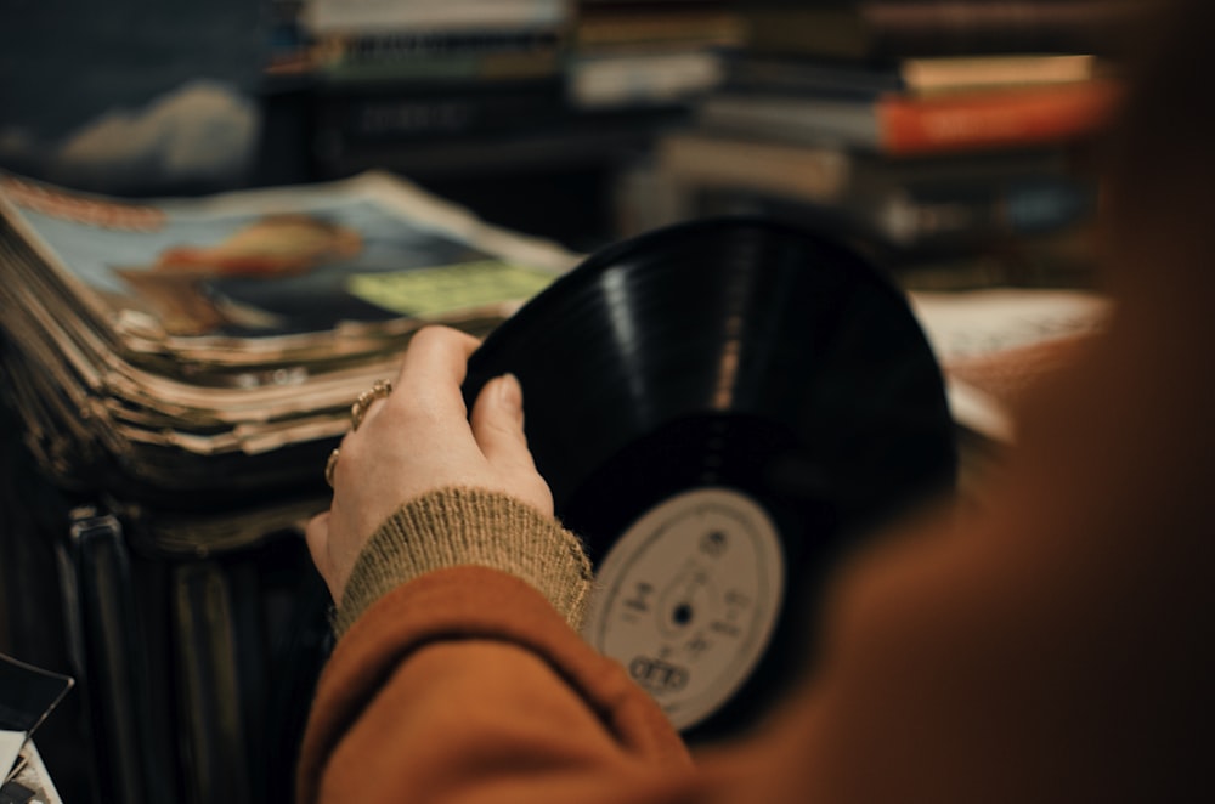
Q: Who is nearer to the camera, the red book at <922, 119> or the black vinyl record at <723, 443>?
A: the black vinyl record
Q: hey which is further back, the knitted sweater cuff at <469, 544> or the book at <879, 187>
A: the book
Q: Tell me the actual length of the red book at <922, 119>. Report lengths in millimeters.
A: 239 mm
